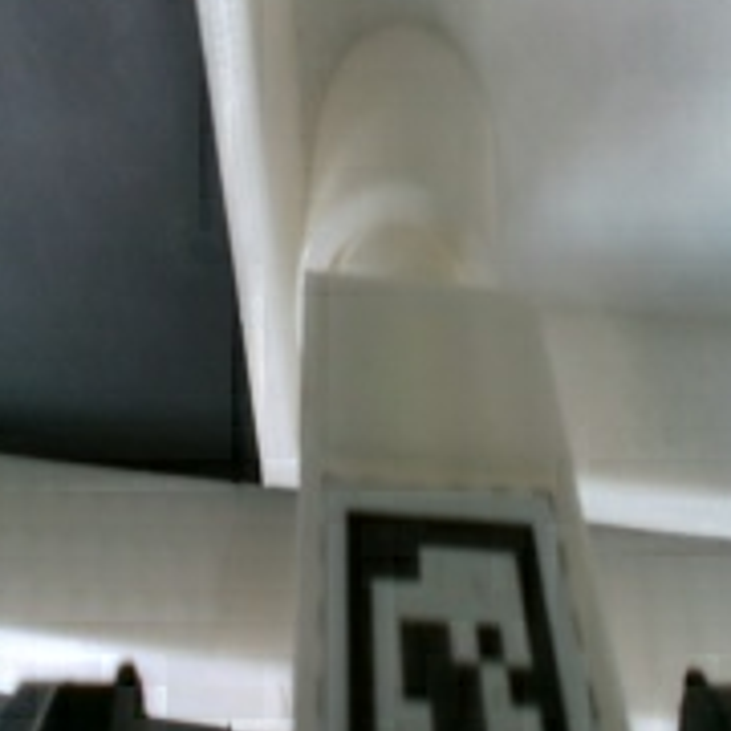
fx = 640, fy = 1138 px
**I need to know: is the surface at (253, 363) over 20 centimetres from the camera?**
no

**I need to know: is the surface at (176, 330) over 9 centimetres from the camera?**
yes

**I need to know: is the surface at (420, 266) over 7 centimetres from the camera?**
yes

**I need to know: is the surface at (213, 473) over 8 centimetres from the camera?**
yes

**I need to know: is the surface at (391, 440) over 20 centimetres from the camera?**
no

